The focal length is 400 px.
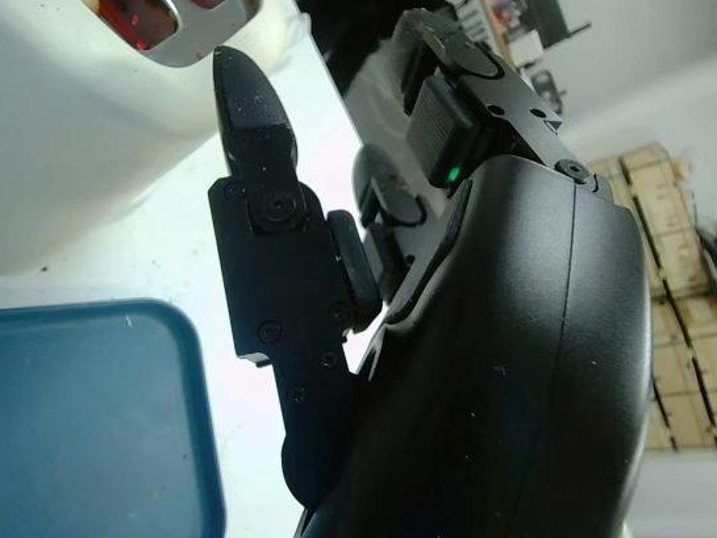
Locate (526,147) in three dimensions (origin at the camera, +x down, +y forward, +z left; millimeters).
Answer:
(-28, 88, -38)

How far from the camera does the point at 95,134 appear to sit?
0.11 m

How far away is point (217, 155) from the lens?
13.11 inches

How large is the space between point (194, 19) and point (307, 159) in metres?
0.31

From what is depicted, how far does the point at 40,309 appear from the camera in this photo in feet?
0.65

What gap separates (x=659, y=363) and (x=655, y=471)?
75.8 cm

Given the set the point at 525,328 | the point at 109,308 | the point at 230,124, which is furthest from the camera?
the point at 109,308

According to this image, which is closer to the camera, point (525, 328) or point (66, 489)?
point (525, 328)

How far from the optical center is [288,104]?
0.43m

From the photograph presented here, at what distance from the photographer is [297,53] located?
475 millimetres

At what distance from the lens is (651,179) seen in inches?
99.79

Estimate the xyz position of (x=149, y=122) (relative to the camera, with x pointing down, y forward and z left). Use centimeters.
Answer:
(-4.2, 11.3, 6.0)

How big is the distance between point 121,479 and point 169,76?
20.5 centimetres

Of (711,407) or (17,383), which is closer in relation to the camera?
(17,383)

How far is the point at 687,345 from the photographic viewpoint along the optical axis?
8.141ft

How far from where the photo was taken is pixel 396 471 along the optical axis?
6.2 centimetres

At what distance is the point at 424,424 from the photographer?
0.206ft

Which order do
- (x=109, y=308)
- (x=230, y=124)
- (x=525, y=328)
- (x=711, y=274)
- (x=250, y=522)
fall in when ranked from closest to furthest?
1. (x=525, y=328)
2. (x=230, y=124)
3. (x=109, y=308)
4. (x=250, y=522)
5. (x=711, y=274)

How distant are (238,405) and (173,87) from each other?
0.752 ft

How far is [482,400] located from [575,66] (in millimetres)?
3495

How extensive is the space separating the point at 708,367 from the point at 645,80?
1.94 metres

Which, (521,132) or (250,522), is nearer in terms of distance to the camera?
(521,132)

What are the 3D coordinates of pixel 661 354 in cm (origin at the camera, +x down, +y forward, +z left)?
(56.1, 255.9, -198.6)
